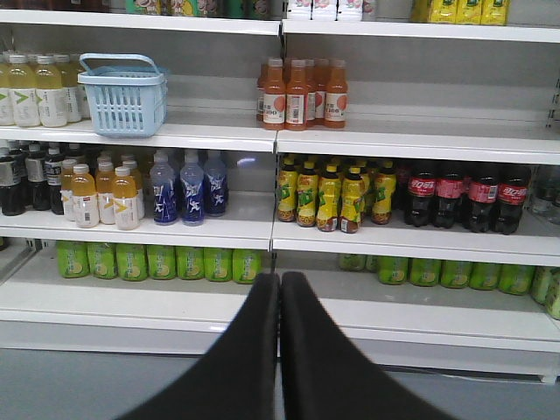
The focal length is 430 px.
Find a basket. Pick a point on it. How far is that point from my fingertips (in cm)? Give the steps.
Where the fingertips would meet: pixel (278, 305), depth ≈ 12.0 cm
Basket: pixel (127, 96), depth ≈ 107.8 cm
Forward = object depth − fingertip depth = 107.8 − 12.0 = 95.8 cm
Right of the fingertips ≈ -37.3 cm
Down from the fingertips ≈ -28.1 cm
Straight-line distance = √(forward² + right² + down²) = √(95.8² + (-37.3)² + (-28.1)²) = 106.6 cm
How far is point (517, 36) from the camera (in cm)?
102.2
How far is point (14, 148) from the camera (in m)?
1.340
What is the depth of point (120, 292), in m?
1.420
